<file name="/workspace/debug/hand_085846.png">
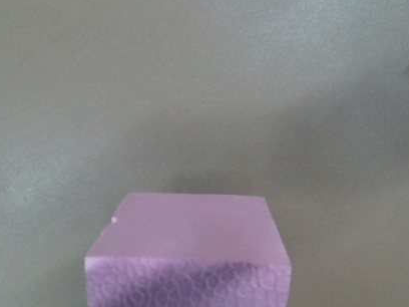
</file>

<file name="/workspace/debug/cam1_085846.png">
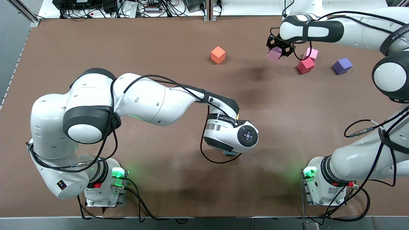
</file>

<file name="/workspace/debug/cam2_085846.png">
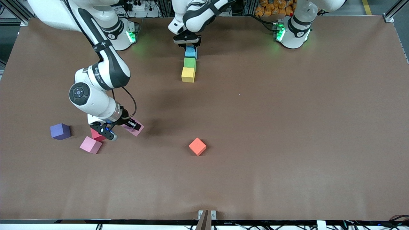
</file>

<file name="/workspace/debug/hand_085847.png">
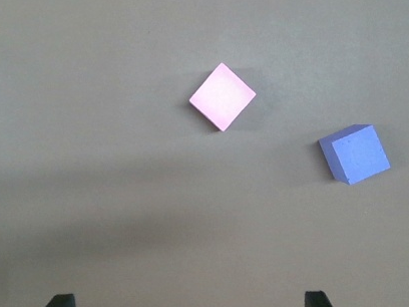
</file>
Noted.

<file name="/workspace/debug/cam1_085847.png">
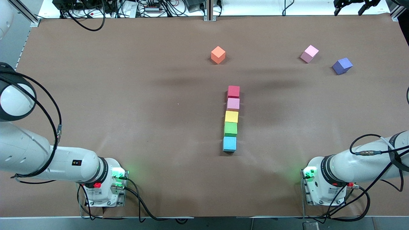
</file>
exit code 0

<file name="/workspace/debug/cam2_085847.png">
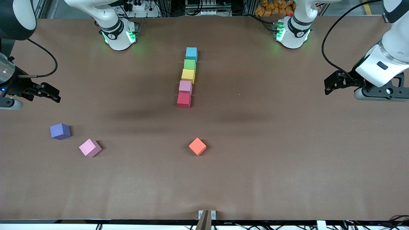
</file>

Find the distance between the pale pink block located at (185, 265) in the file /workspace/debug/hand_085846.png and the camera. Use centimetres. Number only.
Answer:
11.6
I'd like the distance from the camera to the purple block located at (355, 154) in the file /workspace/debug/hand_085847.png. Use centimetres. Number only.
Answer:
48.8
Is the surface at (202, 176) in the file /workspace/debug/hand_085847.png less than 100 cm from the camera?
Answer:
Yes.
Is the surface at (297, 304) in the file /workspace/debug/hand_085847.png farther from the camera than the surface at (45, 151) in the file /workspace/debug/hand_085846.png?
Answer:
Yes.
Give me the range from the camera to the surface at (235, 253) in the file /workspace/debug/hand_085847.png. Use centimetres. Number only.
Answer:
56.2
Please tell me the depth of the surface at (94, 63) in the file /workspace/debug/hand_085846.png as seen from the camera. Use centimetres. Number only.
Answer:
28.1
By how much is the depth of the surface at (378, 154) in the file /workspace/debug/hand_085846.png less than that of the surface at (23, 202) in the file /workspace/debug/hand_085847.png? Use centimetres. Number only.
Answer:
29.0
